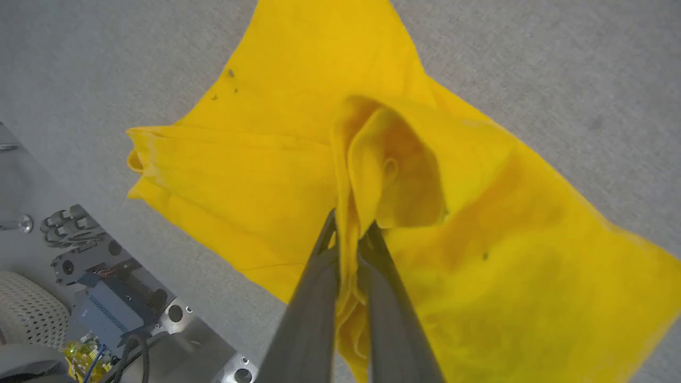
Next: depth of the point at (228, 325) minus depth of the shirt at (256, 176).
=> 3.1 centimetres
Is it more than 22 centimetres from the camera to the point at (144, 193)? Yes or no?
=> No
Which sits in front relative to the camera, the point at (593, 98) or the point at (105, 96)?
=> The point at (593, 98)
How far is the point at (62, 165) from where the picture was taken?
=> 19.0 centimetres
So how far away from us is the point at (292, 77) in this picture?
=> 14.2 centimetres
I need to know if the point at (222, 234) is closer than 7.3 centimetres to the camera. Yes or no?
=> No
